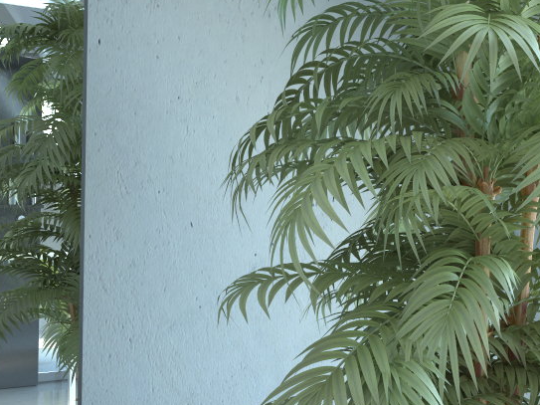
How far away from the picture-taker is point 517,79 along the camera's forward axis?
1.37 m

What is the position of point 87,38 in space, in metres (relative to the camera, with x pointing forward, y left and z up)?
(2.26, 0.46, 0.41)

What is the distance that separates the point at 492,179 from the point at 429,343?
0.34 m

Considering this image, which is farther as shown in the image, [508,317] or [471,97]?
[508,317]

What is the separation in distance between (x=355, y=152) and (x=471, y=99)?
30 centimetres

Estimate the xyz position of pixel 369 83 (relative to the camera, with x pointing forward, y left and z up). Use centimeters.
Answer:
(180, -20, 25)

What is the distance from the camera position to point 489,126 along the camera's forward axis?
4.65ft

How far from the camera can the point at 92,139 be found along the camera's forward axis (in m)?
2.27

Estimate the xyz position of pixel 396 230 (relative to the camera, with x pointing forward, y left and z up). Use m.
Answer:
(1.34, -0.19, -0.04)

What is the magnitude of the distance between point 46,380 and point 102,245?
1.18 feet

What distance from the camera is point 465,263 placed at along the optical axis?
1.32 meters

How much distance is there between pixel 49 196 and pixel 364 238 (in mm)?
908

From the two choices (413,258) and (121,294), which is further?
(121,294)

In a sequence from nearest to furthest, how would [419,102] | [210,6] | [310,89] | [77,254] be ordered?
[419,102] → [77,254] → [210,6] → [310,89]

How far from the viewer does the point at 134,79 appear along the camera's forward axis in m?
2.32

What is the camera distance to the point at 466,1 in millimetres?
1446

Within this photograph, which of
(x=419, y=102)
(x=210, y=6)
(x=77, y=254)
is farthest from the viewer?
(x=210, y=6)

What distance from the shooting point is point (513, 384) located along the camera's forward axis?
1404 mm

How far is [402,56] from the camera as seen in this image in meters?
1.61

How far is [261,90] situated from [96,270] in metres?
0.67

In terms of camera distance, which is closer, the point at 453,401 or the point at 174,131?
the point at 453,401

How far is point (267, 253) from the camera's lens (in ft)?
8.26

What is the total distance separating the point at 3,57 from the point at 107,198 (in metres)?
0.42
